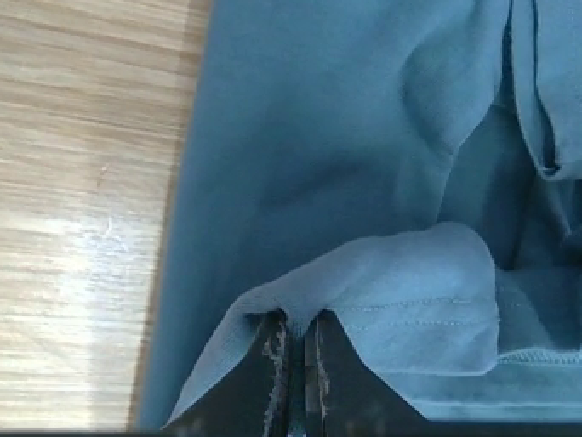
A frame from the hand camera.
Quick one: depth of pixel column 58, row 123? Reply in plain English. In camera coordinates, pixel column 58, row 123 has a depth of 8 in.
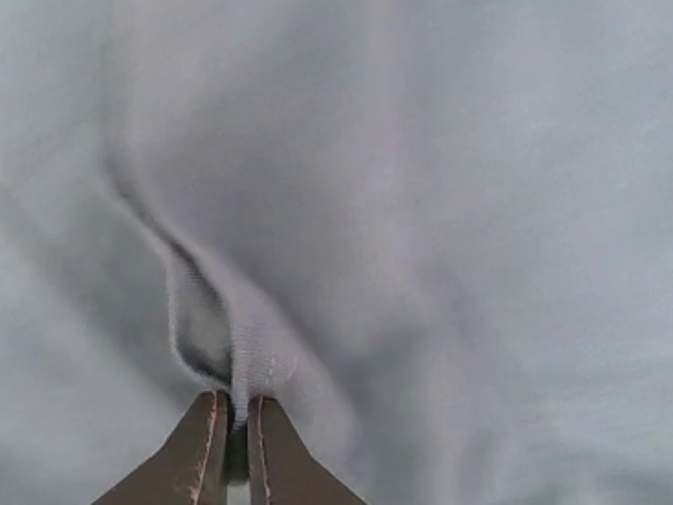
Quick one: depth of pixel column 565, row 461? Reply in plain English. In camera coordinates, pixel column 565, row 461 has a depth of 7 in.
